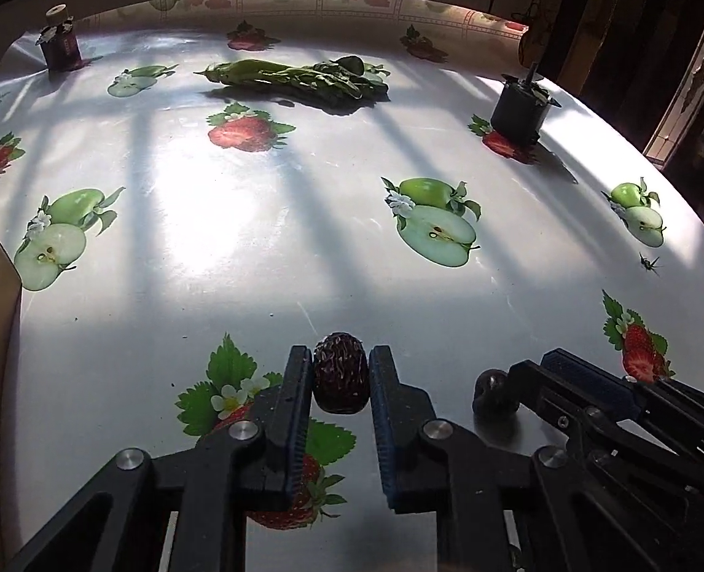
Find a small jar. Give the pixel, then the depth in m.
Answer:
(59, 40), 0.319 m

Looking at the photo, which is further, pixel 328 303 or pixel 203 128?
pixel 203 128

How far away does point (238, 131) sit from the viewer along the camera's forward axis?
290 millimetres

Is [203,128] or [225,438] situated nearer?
[225,438]

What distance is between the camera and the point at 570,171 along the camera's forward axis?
354 millimetres

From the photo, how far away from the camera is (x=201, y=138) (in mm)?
275

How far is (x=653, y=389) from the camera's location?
13.2 cm

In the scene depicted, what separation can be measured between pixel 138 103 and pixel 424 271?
31.9cm

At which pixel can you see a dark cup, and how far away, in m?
(520,110), 0.338 m

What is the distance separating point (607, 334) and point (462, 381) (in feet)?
0.416

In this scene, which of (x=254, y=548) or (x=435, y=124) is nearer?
(x=254, y=548)

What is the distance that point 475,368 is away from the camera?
19.3 centimetres

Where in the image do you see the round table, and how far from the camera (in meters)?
(280, 225), 0.231 meters

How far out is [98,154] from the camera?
0.810ft

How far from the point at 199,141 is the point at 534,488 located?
30.7 cm

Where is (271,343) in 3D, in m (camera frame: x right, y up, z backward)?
(-0.040, -0.029, -0.183)

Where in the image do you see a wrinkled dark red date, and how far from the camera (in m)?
(338, 380), 0.115 m

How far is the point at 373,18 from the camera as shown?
468mm

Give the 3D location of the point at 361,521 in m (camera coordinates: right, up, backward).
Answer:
(0.005, -0.101, -0.139)

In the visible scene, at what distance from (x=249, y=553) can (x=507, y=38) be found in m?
0.728

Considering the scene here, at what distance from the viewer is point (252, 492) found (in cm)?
6.6
